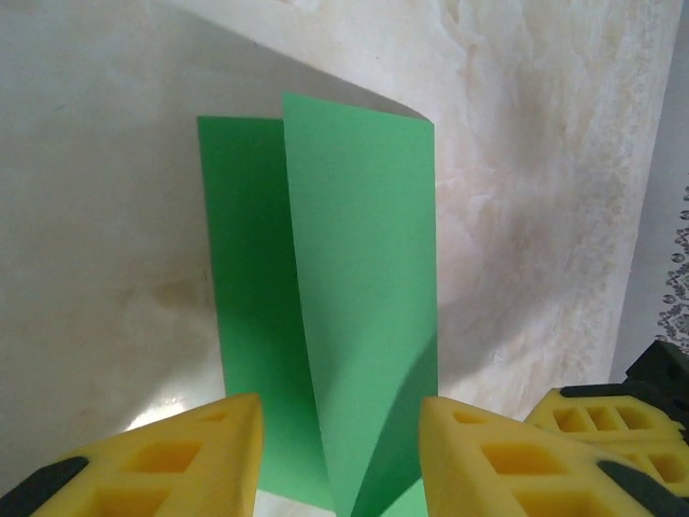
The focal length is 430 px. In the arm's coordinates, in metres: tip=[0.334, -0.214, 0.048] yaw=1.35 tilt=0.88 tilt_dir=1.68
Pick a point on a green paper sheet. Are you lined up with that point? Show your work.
Green paper sheet: pixel (321, 194)
Where the gripper would land if lowered vertically: (333, 412)
Error right in the picture ≈ 0.001 m
Error up in the picture ≈ 0.048 m
Picture right, in the arm's axes = (cos(yaw), sin(yaw)) = (cos(1.35), sin(1.35)) = (0.219, 0.976)
Picture up, in the arm's axes = (-sin(yaw), cos(yaw)) = (-0.976, 0.219)
Move = error right × picture right + error up × picture up = 0.001 × (0.219, 0.976) + 0.048 × (-0.976, 0.219) = (-0.047, 0.011) m
Goal = tip + move = (0.334, -0.214) + (-0.047, 0.011) = (0.287, -0.203) m
Length of the move = √((-0.047)² + 0.011²) = 0.048 m
Lined up (within 0.02 m)? 0.048 ≥ 0.02, so no
